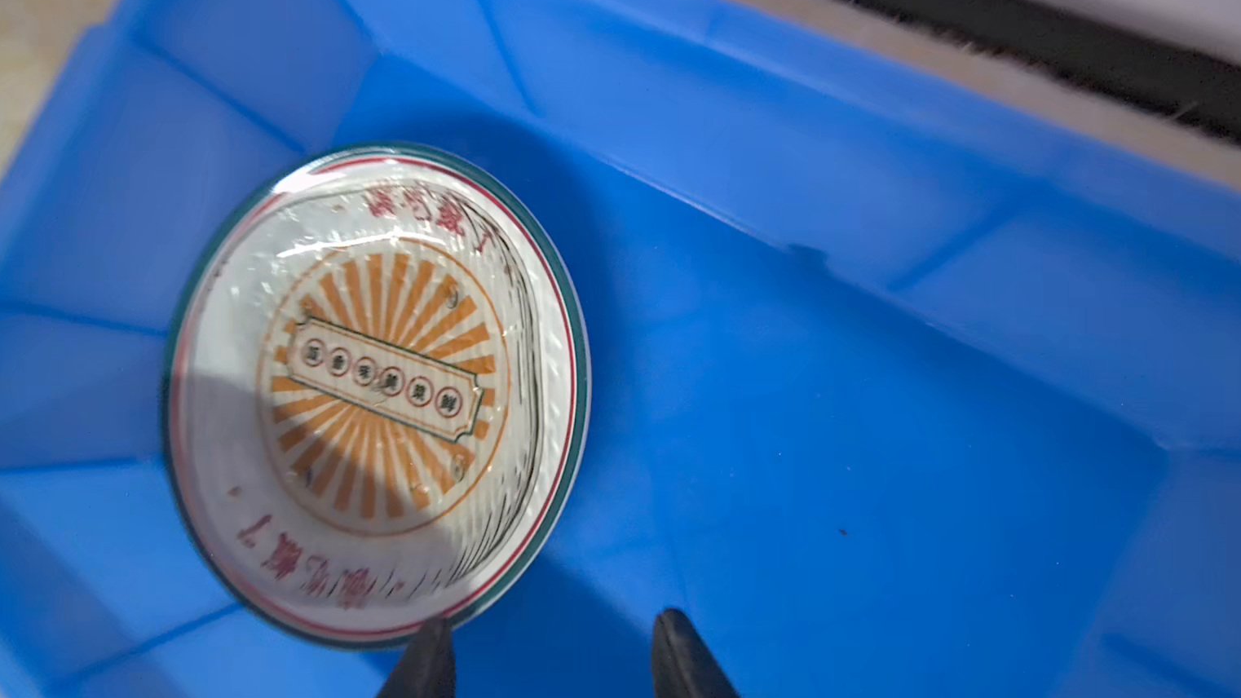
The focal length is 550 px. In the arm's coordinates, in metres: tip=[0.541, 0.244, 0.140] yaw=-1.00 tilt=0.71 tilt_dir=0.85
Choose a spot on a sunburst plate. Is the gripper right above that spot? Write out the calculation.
Sunburst plate: pixel (374, 388)
Going straight down, the gripper lands at: (617, 538)
Offset right in the picture ≈ -0.095 m
Offset up in the picture ≈ 0.054 m
Picture right, in the arm's axes = (cos(yaw), sin(yaw)) = (cos(-1.00), sin(-1.00)) = (0.540, -0.841)
Picture up, in the arm's axes = (-sin(yaw), cos(yaw)) = (0.841, 0.540)
Move = offset right × picture right + offset up × picture up = -0.095 × (0.540, -0.841) + 0.054 × (0.841, 0.540) = (-0.006, 0.109) m
Goal = tip + move = (0.541, 0.244) + (-0.006, 0.109) = (0.535, 0.353) m
Distance to move = √((-0.006)² + 0.109²) = 0.109 m
Lined up (within 0.02 m)? 0.109 ≥ 0.02, so no
